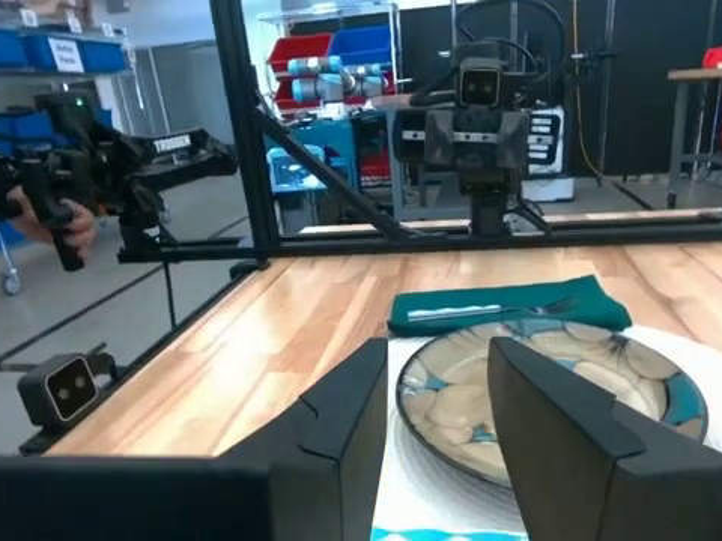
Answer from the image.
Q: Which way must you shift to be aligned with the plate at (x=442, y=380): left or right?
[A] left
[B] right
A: [B]
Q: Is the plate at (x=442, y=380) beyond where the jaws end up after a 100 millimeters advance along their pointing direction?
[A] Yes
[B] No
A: [A]
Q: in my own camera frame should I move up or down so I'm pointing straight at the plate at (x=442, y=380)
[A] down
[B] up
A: [A]
